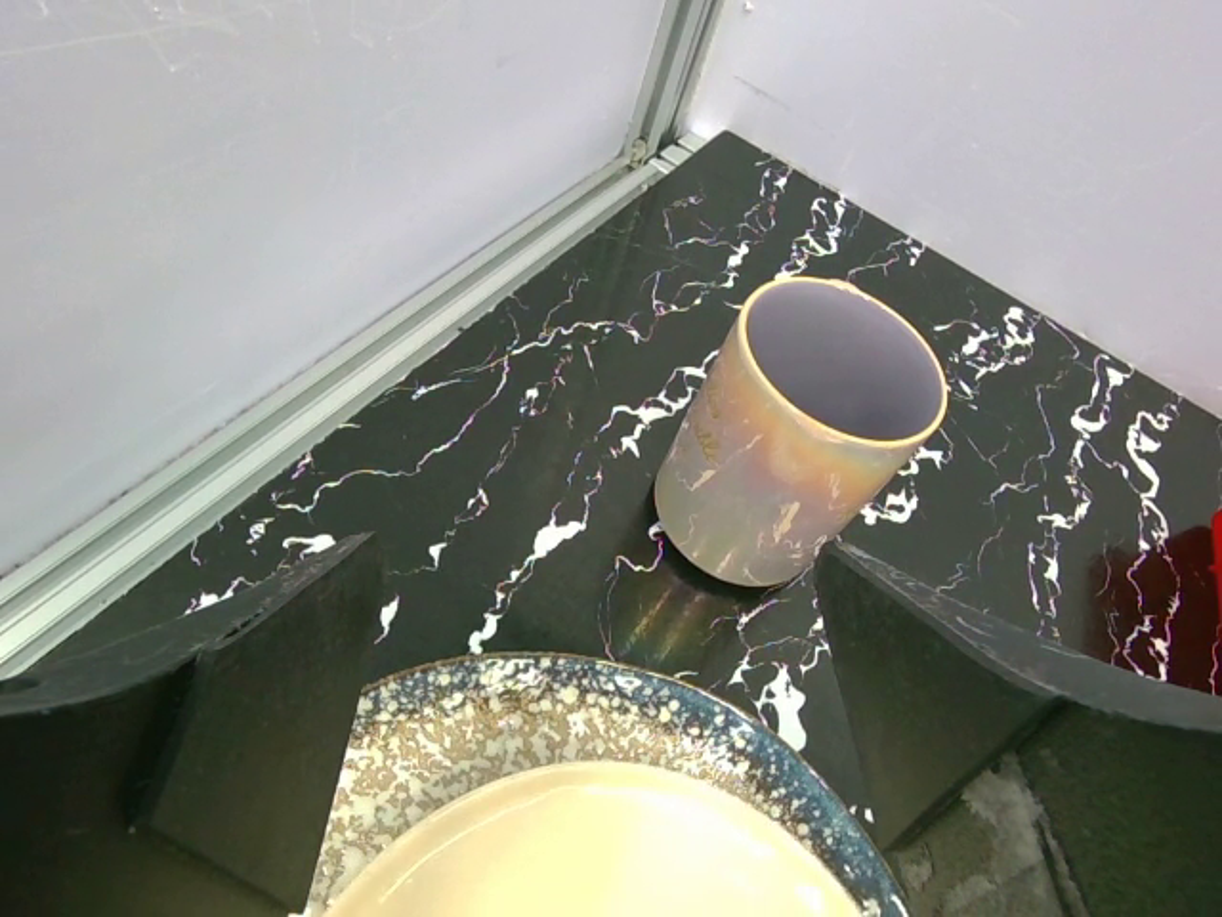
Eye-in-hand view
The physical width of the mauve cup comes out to 8.1 centimeters.
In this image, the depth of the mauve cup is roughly 33.5 centimeters.
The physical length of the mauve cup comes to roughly 13.5 centimeters.
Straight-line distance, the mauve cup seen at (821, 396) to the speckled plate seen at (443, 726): 21.0 centimeters.
